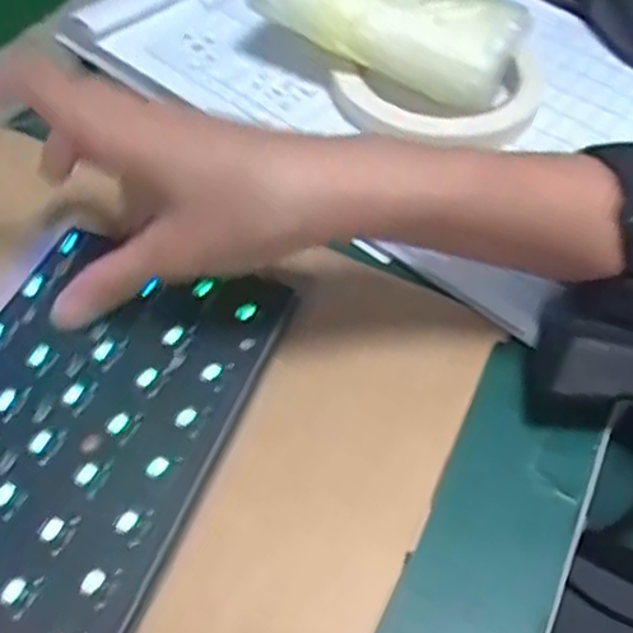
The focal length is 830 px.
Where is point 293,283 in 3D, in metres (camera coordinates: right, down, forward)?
(-0.009, -0.012, 0.311)

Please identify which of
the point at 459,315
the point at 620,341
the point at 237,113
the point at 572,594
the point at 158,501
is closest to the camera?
the point at 158,501

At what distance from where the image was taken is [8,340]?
0.289 m

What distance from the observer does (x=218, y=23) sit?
0.439 meters

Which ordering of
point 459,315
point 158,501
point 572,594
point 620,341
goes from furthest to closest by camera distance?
point 572,594 → point 459,315 → point 620,341 → point 158,501

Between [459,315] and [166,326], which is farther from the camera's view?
[459,315]

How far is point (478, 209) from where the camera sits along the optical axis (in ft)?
0.880

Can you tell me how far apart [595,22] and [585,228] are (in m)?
0.231

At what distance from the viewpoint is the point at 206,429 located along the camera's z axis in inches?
10.51

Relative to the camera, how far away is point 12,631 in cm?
22.6

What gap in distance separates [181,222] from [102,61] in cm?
19.9

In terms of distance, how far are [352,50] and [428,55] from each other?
0.036 metres

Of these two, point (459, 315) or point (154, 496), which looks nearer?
point (154, 496)

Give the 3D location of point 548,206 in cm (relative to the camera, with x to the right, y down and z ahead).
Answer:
(7.6, -3.6, 26.9)

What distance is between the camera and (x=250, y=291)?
0.995 ft

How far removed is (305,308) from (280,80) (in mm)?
155

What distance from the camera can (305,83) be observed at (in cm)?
40.9

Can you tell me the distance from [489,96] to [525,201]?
134 millimetres

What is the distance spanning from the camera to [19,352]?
0.286 metres

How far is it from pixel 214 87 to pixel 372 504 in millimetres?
226

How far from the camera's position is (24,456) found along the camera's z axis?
261 millimetres

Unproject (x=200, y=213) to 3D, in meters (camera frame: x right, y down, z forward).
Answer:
(-0.037, -0.033, 0.264)

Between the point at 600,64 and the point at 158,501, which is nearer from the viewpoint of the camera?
the point at 158,501
